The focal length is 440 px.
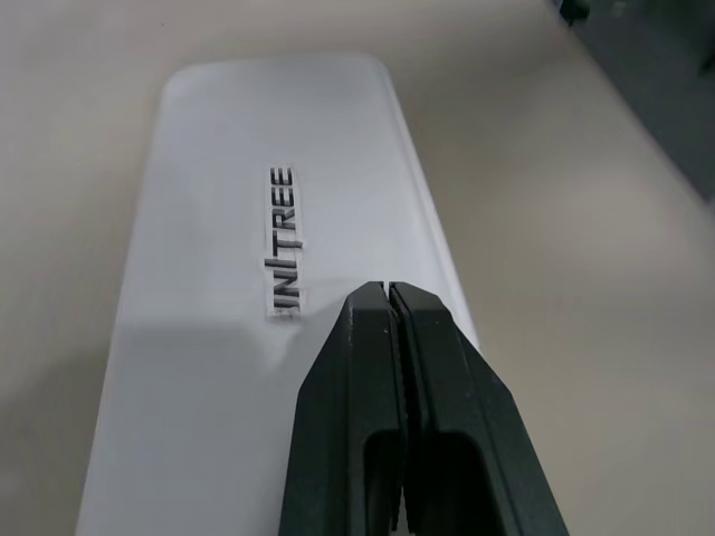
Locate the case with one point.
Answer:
[211, 201]

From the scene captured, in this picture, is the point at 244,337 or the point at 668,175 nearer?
the point at 244,337

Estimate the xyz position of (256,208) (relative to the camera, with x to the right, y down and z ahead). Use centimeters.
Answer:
(-2.8, -1.7, 12.2)

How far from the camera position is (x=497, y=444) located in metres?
0.059

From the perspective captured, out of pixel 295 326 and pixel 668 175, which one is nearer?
pixel 295 326

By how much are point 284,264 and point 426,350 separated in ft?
0.177

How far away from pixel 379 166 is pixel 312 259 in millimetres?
40

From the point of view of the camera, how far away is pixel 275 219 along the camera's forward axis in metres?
0.120

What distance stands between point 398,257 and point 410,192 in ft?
0.082

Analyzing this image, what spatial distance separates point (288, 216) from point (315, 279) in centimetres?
2.2

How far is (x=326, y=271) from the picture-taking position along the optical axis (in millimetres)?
111

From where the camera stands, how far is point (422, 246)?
119 mm

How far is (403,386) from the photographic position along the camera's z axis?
0.065 meters

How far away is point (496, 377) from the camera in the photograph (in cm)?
6.8

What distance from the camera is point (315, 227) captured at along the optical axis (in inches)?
4.68

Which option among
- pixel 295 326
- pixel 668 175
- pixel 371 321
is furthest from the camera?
pixel 668 175

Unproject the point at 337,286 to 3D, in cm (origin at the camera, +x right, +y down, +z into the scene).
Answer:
(-0.4, 0.4, 10.9)

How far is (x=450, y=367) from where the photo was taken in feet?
0.219
